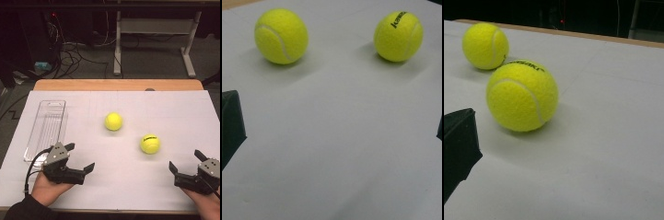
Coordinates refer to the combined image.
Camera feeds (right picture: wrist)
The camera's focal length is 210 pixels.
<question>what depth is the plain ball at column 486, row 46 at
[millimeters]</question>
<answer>That's 289 millimeters.</answer>
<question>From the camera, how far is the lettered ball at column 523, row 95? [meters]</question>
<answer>0.172 meters or so.</answer>
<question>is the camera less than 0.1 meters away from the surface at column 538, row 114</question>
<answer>no</answer>
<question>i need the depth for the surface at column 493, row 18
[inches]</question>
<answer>I'd estimate 54.2 inches.</answer>
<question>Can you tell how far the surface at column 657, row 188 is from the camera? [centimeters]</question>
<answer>15.5 centimeters from the camera.</answer>
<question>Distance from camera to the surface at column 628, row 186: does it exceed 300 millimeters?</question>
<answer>no</answer>
